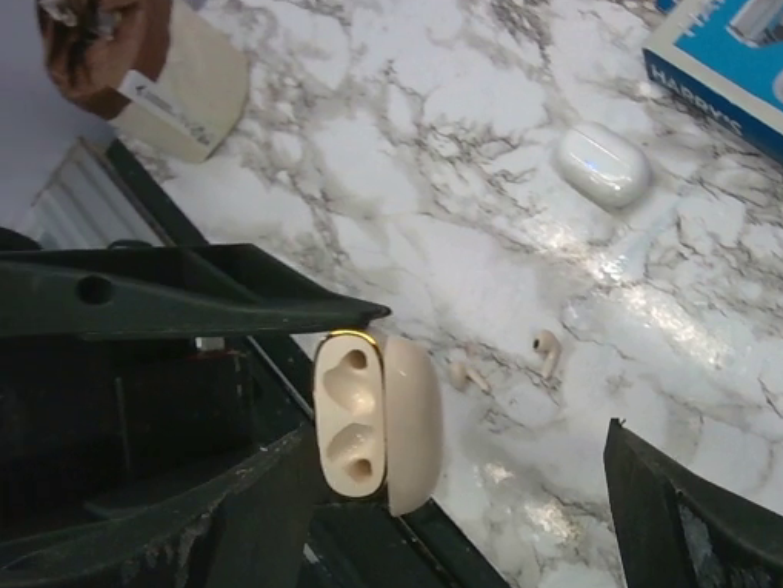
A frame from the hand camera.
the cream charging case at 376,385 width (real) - 3.8 cm.
